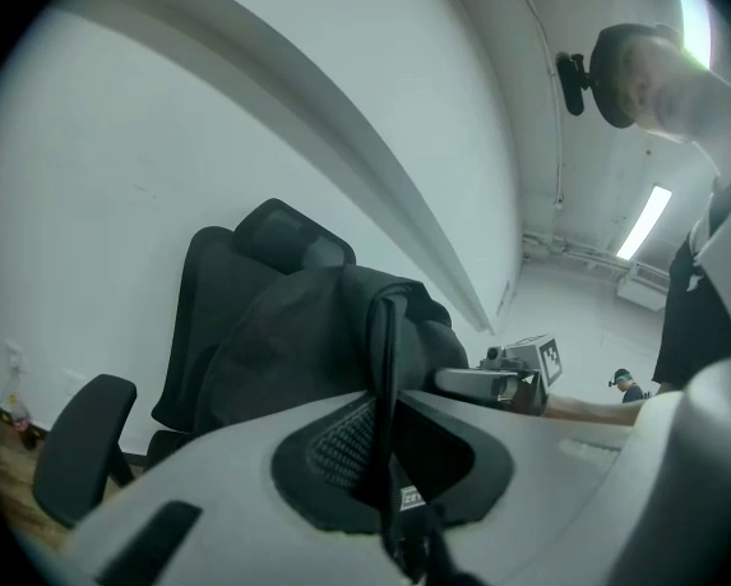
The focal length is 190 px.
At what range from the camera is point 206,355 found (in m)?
0.408

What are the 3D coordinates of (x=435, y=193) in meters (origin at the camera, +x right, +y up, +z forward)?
(0.313, 0.455, 0.788)

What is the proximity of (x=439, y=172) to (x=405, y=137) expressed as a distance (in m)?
0.270

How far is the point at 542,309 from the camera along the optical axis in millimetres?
2877

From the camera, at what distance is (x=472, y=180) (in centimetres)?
100.1

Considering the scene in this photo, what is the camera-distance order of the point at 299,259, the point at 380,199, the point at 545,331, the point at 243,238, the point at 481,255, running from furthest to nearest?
the point at 545,331 → the point at 481,255 → the point at 380,199 → the point at 299,259 → the point at 243,238

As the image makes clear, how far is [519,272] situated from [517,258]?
0.826 m

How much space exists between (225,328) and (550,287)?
4.685 m

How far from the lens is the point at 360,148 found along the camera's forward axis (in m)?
0.615

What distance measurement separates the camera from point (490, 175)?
1.176 m

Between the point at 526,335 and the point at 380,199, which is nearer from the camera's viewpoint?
the point at 380,199

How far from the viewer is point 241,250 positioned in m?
0.463

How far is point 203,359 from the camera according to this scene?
0.403 m

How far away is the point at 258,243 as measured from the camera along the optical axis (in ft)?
1.571

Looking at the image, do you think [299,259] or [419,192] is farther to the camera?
[419,192]

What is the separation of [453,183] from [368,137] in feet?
1.804

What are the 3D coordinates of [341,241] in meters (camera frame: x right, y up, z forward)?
(-0.081, 0.171, 0.631)
